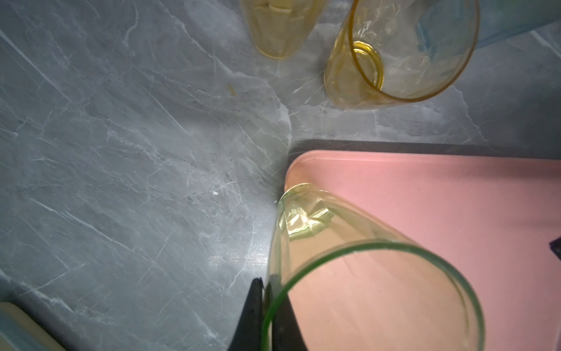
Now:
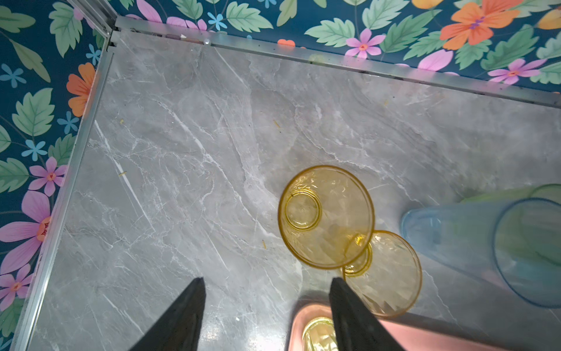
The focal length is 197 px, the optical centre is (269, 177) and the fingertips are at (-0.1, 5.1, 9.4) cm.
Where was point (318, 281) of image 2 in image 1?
[311, 126]
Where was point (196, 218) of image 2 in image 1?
[125, 71]
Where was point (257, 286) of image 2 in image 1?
[233, 148]
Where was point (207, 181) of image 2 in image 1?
[125, 7]
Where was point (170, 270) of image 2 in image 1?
[110, 150]
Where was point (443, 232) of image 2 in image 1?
out of view
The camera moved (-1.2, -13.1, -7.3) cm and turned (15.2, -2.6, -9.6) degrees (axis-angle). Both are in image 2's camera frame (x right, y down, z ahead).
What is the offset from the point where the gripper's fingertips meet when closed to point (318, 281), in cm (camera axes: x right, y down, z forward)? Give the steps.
Same point in image 1: (311, 126)
Lens distortion: small, but non-square pixels can throw off triangulation
Estimated depth: about 29.6 cm
Right of the camera: about 7.4 cm
Down from the camera: about 14.7 cm
Offset = (right, down, depth) - fingertips = (7.4, 14.7, 29.6) - (-0.1, 5.1, 9.4) = (7.5, 9.6, 20.2) cm
Is that point where the fingertips would close? no
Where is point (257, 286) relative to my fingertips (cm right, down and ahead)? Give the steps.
Same point in image 1: (233, 148)
Lens distortion: small, but non-square pixels can throw off triangulation
Estimated depth: about 29.7 cm
Right of the camera: about -1.7 cm
Down from the camera: about 15.4 cm
Offset = (right, down, depth) - fingertips = (-1.7, 15.4, 29.7) - (-0.1, 5.1, 9.4) = (-1.6, 10.3, 20.3) cm
Is that point where the fingertips would close? no
